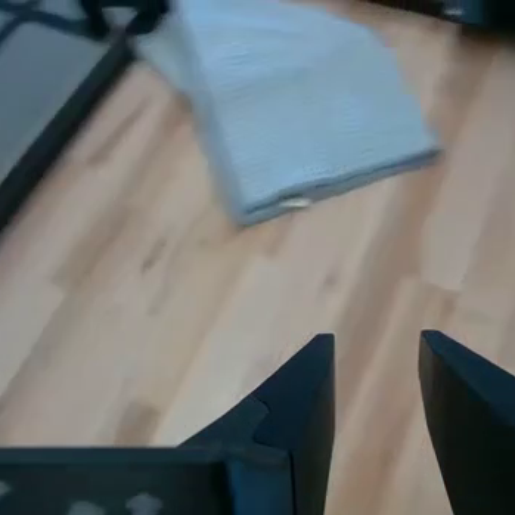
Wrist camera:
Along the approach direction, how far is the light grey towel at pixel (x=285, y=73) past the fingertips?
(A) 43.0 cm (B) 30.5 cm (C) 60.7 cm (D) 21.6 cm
(A) 43.0 cm
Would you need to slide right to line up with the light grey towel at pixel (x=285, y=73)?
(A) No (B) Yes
(A) No
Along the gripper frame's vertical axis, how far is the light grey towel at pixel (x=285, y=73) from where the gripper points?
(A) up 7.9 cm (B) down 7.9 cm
(A) up 7.9 cm
